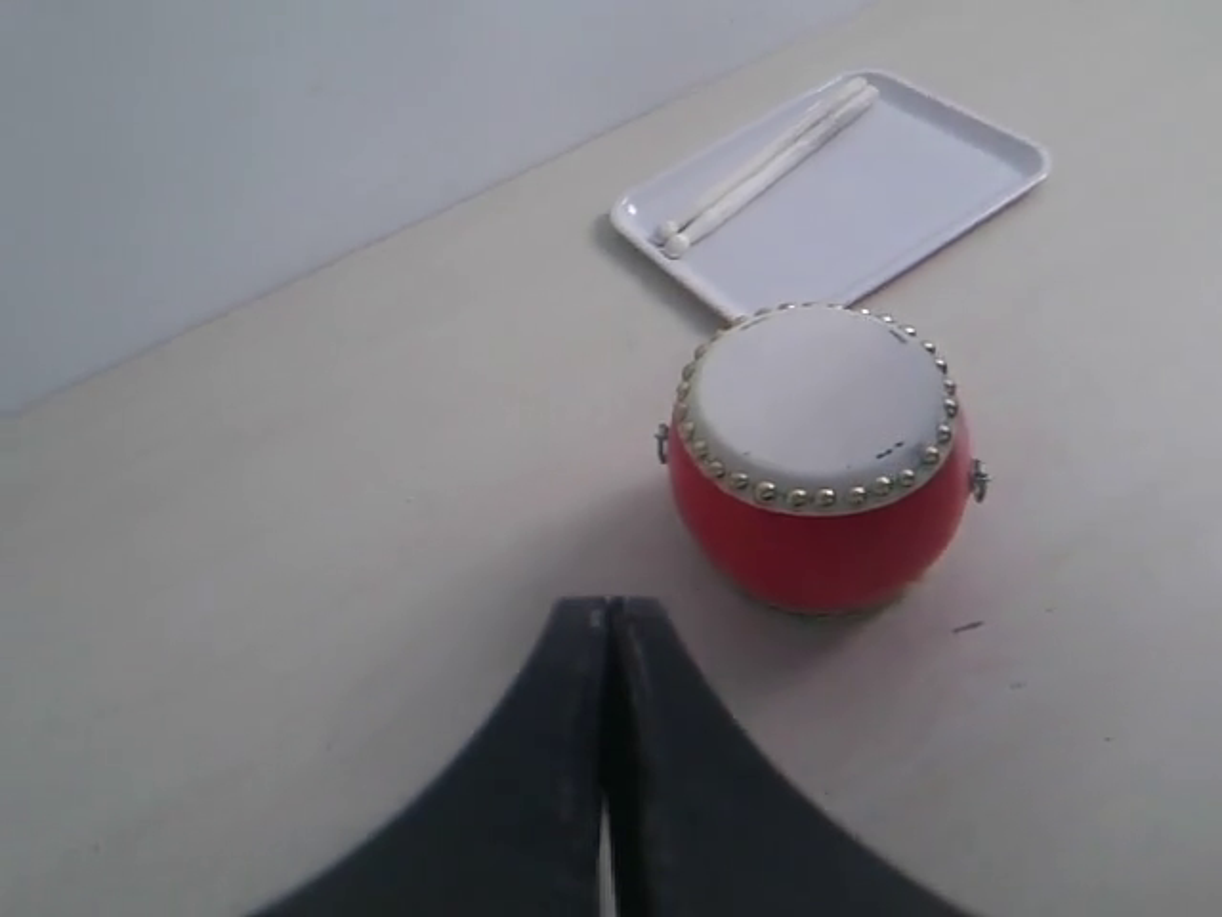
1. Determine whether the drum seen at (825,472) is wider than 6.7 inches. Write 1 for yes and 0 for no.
0
